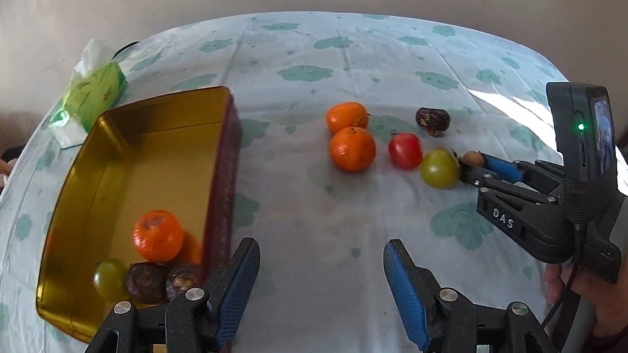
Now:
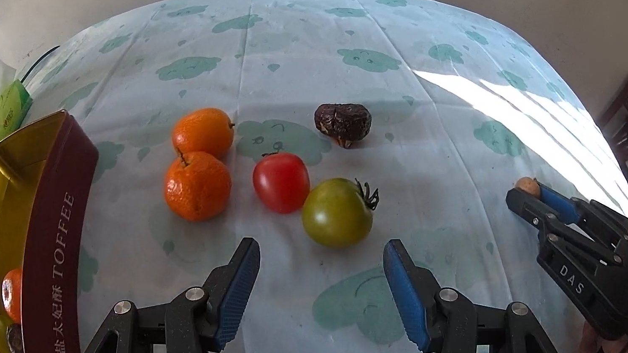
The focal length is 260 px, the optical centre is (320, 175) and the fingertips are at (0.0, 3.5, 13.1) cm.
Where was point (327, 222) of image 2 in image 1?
[438, 170]
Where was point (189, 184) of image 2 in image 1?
[358, 143]
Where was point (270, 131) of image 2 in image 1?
[387, 122]
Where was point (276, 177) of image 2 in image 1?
[406, 146]
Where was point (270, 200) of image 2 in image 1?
[402, 160]
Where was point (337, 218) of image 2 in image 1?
[443, 168]
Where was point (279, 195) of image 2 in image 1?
[407, 157]
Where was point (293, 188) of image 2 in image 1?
[416, 153]
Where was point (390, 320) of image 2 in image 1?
[472, 235]
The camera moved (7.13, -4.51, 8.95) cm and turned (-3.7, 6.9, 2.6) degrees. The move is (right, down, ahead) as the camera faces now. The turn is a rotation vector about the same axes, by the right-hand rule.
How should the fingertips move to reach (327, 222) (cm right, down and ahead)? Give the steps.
In image 1: (438, 170)
Lens distortion: too large to triangulate
Depth ≈ 12.4 cm
Right of the camera = (x - centre x) · depth / focal length = (327 - 320) · 12.4 / 260 = 0.3 cm
Down from the camera = (y - centre y) · depth / focal length = (222 - 175) · 12.4 / 260 = 2.2 cm
From the fingertips = (right, down, depth) - fingertips = (0.3, 2.2, 12.4) - (0.0, 3.5, 13.1) = (0.3, -1.3, -0.7) cm
If I closed now, would that point be between the fingertips? maybe
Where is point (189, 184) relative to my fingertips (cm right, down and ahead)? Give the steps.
In image 1: (358, 143)
Lens distortion: too large to triangulate
Depth ≈ 12.1 cm
Right of the camera ≈ -6.7 cm
Down from the camera ≈ 0.4 cm
From the fingertips = (right, down, depth) - fingertips = (-6.7, 0.4, 12.1) - (0.0, 3.5, 13.1) = (-6.7, -3.1, -1.0) cm
If I closed now, would that point be between the fingertips? no
